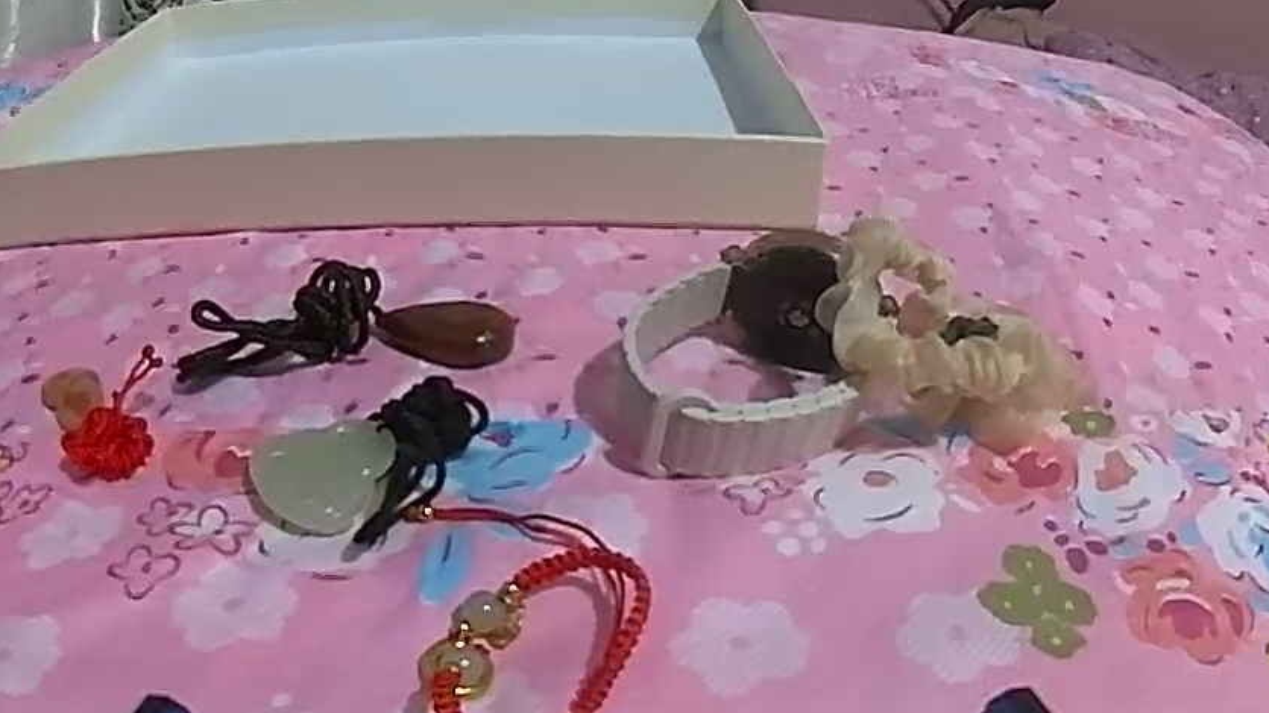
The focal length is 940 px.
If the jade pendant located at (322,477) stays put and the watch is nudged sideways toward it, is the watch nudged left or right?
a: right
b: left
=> b
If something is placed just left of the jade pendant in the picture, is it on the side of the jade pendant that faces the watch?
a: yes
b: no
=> b
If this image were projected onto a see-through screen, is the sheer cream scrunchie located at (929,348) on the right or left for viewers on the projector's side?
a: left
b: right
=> b
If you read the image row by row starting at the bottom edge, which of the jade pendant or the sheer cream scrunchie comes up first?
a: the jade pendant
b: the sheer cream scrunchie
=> a
